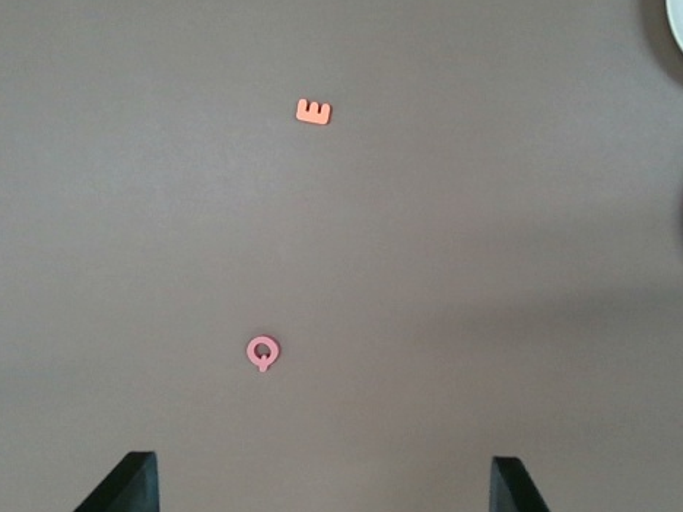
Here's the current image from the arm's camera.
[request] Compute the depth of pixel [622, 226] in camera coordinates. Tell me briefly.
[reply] Looks like 0.567 metres.
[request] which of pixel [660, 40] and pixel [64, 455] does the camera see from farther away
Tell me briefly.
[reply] My answer is pixel [64, 455].
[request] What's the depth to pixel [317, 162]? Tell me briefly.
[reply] 0.578 metres.
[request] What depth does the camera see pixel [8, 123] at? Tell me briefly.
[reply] The depth is 0.592 metres.
